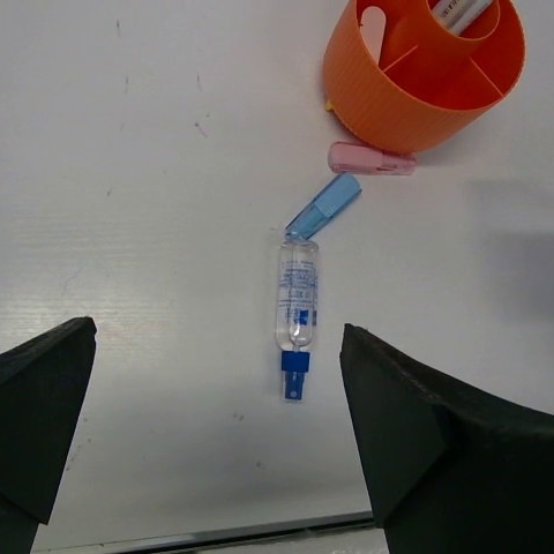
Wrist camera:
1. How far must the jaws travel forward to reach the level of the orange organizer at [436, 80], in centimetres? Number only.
28.5
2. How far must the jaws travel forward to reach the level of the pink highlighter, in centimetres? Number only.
26.8
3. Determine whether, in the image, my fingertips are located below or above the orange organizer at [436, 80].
below
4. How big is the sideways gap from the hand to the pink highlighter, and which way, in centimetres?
12.0 right
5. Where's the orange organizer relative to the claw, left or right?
right
